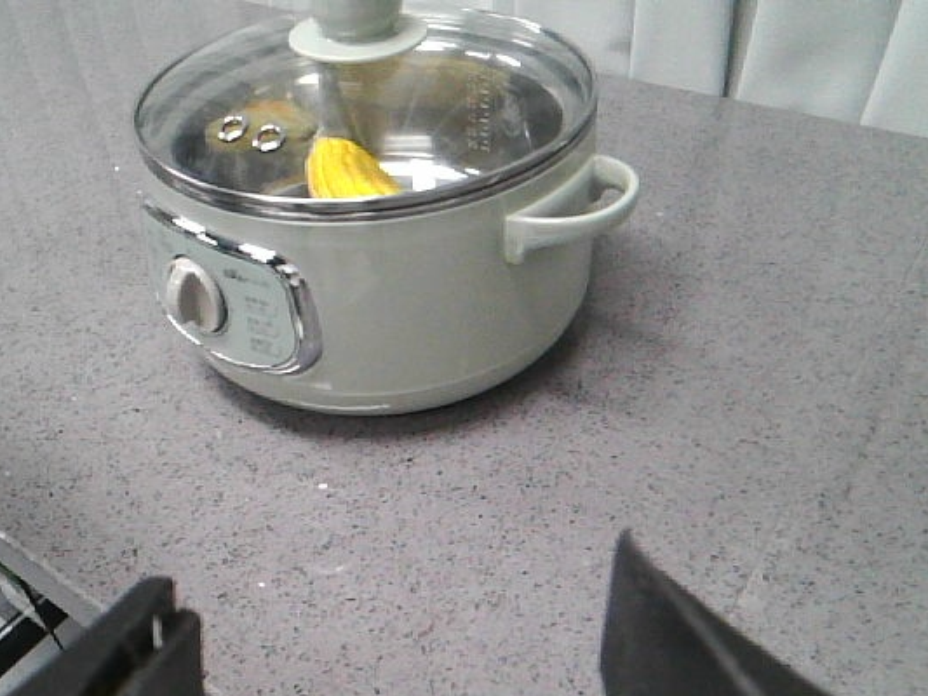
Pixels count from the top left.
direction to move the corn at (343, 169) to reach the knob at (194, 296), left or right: left
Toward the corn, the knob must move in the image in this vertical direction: up.
